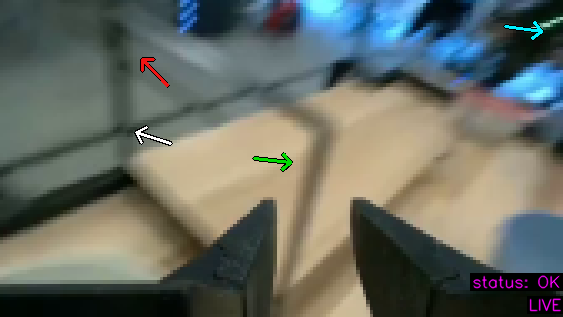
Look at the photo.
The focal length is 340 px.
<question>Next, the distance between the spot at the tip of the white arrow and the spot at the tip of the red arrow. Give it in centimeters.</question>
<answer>approx. 122 cm</answer>
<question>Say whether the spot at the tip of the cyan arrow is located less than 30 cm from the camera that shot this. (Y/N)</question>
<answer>N</answer>
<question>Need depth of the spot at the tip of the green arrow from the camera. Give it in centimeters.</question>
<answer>approx. 39 cm</answer>
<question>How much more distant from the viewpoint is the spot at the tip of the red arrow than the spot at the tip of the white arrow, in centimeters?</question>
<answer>approx. 94 cm</answer>
